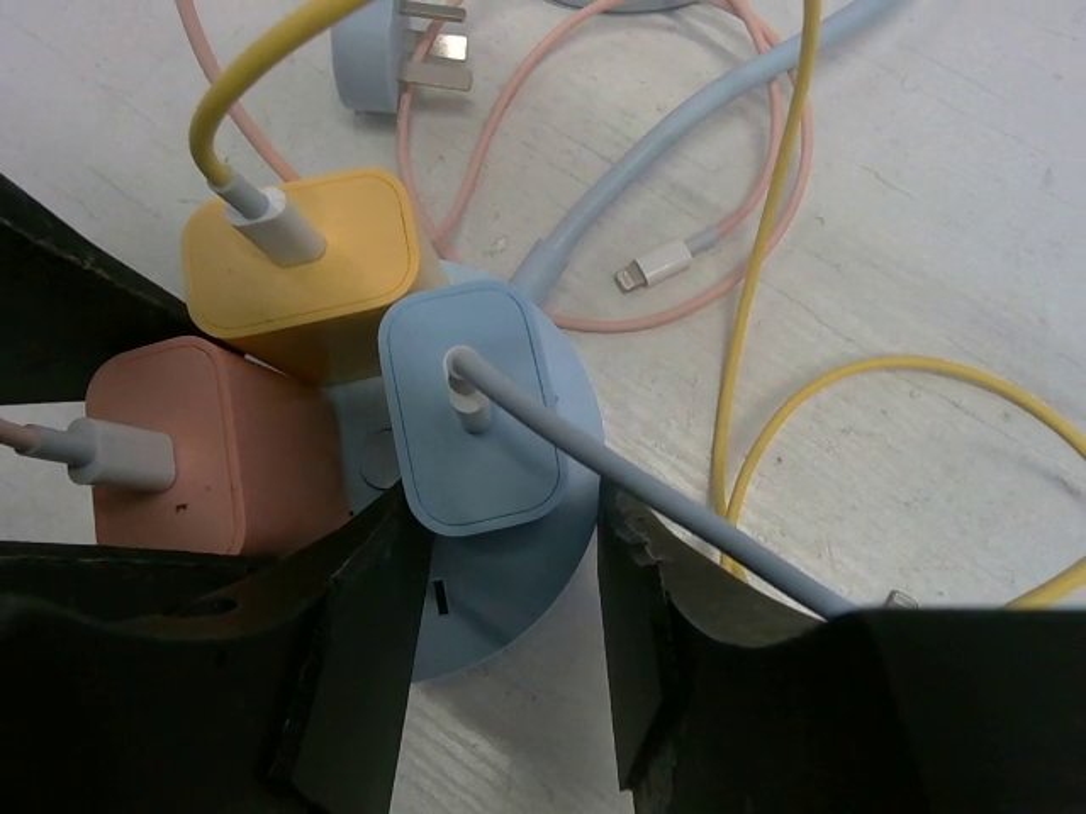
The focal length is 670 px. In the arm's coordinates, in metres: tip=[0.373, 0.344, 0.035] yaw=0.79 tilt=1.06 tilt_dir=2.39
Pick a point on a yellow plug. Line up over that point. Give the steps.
Yellow plug: pixel (307, 317)
Where the gripper would land: (515, 490)
Offset right in the picture ≈ -0.032 m
Offset up in the picture ≈ 0.026 m
Picture right, in the arm's axes = (cos(yaw), sin(yaw)) = (cos(0.79), sin(0.79)) = (0.704, 0.710)
Picture up, in the arm's axes = (-sin(yaw), cos(yaw)) = (-0.710, 0.704)
Move = offset right × picture right + offset up × picture up = -0.032 × (0.704, 0.710) + 0.026 × (-0.710, 0.704) = (-0.041, -0.004) m
New position = tip + move = (0.373, 0.344) + (-0.041, -0.004) = (0.332, 0.340) m
Length of the move = √((-0.041)² + (-0.004)²) = 0.041 m
Lined up to begin with (within 0.02 m)? 0.041 ≥ 0.02, so no
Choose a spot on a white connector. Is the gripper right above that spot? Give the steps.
White connector: pixel (654, 267)
Where the gripper would land: (515, 490)
Offset right in the picture ≈ 0.034 m
Offset up in the picture ≈ 0.061 m
Picture right, in the arm's axes = (cos(yaw), sin(yaw)) = (cos(0.79), sin(0.79)) = (0.704, 0.710)
Picture up, in the arm's axes = (-sin(yaw), cos(yaw)) = (-0.710, 0.704)
Move = offset right × picture right + offset up × picture up = 0.034 × (0.704, 0.710) + 0.061 × (-0.710, 0.704) = (-0.019, 0.067) m
New position = tip + move = (0.373, 0.344) + (-0.019, 0.067) = (0.354, 0.411) m
Length of the move = √((-0.019)² + 0.067²) = 0.070 m
Lined up (within 0.02 m)? 0.070 ≥ 0.02, so no
